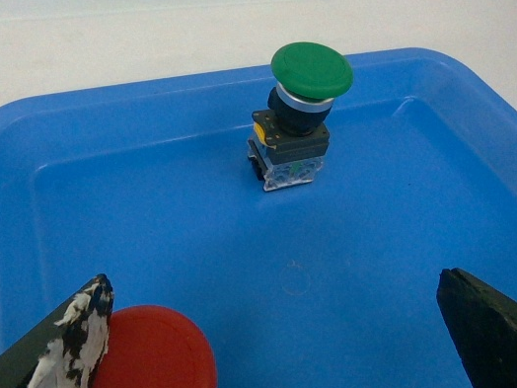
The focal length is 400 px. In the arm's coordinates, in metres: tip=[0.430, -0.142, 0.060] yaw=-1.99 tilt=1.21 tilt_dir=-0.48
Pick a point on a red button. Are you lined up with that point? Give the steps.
Red button: at (157, 375)
Where the gripper would land if it went straight down: (236, 376)
Error right in the image ≈ -0.028 m
Error up in the image ≈ -0.019 m
Image right, in the arm's axes = (cos(yaw), sin(yaw)) = (cos(-1.99), sin(-1.99)) = (-0.407, -0.913)
Image up, in the arm's axes = (-sin(yaw), cos(yaw)) = (0.913, -0.407)
Move = error right * image right + error up * image up = -0.028 * (-0.407, -0.913) + (-0.019) * (0.913, -0.407) = (-0.006, 0.033) m
Goal = tip + move = (0.430, -0.142) + (-0.006, 0.033) = (0.424, -0.109) m
Distance to move = sqrt((-0.006)^2 + 0.033^2) = 0.034 m
Lined up (within 0.02 m)? 0.034 >= 0.02, so no
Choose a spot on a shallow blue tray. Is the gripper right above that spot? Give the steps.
Shallow blue tray: at (308, 282)
Where the gripper would land if it went straight down: (236, 376)
Error right in the image ≈ 0.036 m
Error up in the image ≈ 0.044 m
Image right, in the arm's axes = (cos(yaw), sin(yaw)) = (cos(-1.99), sin(-1.99)) = (-0.407, -0.913)
Image up, in the arm's axes = (-sin(yaw), cos(yaw)) = (0.913, -0.407)
Move = error right * image right + error up * image up = 0.036 * (-0.407, -0.913) + 0.044 * (0.913, -0.407) = (0.026, -0.051) m
Goal = tip + move = (0.430, -0.142) + (0.026, -0.051) = (0.456, -0.193) m
Distance to move = sqrt(0.026^2 + (-0.051)^2) = 0.057 m
Lined up (within 0.02 m)? 0.057 >= 0.02, so no
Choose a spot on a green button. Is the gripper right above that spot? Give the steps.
Green button: at (310, 69)
Where the gripper would land if it went straight down: (236, 376)
Error right in the image ≈ 0.025 m
Error up in the image ≈ 0.110 m
Image right, in the arm's axes = (cos(yaw), sin(yaw)) = (cos(-1.99), sin(-1.99)) = (-0.407, -0.913)
Image up, in the arm's axes = (-sin(yaw), cos(yaw)) = (0.913, -0.407)
Move = error right * image right + error up * image up = 0.025 * (-0.407, -0.913) + 0.110 * (0.913, -0.407) = (0.090, -0.068) m
Goal = tip + move = (0.430, -0.142) + (0.090, -0.068) = (0.520, -0.210) m
Distance to move = sqrt(0.090^2 + (-0.068)^2) = 0.113 m
Lined up (within 0.02 m)? 0.113 >= 0.02, so no
